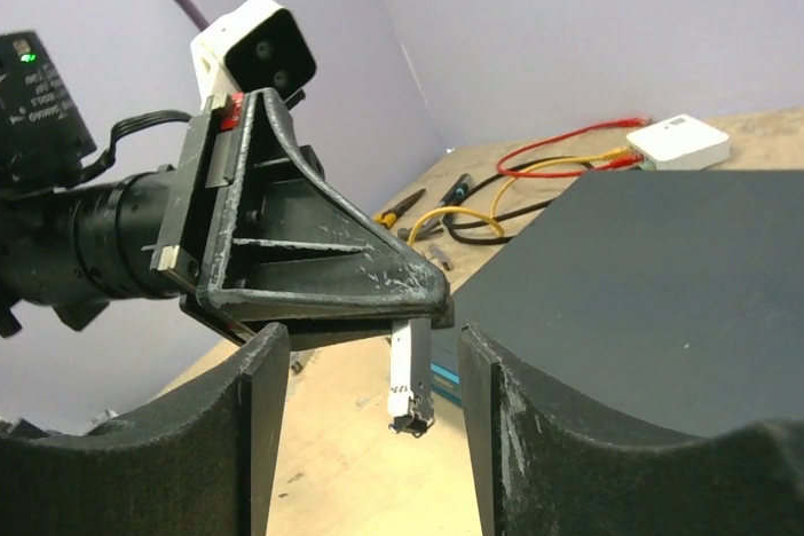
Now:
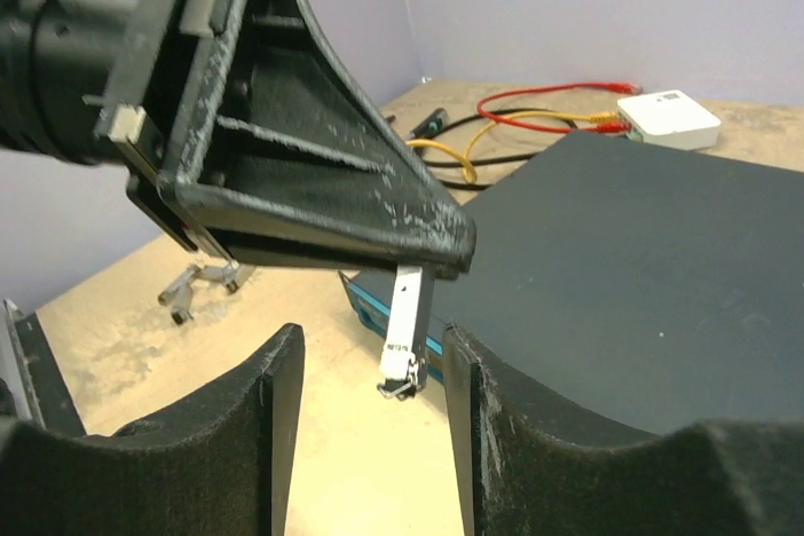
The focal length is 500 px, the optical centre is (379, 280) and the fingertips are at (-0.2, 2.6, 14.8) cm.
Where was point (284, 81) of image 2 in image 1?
[285, 203]
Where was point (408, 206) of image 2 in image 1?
[387, 272]
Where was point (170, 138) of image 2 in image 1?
[202, 261]
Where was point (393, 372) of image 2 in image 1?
[399, 411]
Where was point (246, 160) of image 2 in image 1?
[264, 266]
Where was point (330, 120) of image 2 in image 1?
[321, 222]
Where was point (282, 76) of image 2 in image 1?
[283, 199]
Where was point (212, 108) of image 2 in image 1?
[228, 233]
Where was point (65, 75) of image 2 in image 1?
[138, 237]
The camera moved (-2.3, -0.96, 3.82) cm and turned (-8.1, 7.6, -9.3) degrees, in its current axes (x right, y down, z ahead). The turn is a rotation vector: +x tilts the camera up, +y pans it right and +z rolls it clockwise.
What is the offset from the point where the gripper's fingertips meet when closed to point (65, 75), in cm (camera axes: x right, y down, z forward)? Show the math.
Match in image 1: (138, 237)
Lens distortion: too large to triangulate
Depth by eye ≈ 14.4 cm
Right of the camera ≈ -9.2 cm
Down from the camera ≈ -6.0 cm
From the fingertips = (right, down, depth) − fingertips = (-9.2, -6.0, 14.4) − (-0.2, 2.6, 14.8) = (-9.0, -8.6, -0.4) cm
If I closed now, would that point be between the fingertips? no
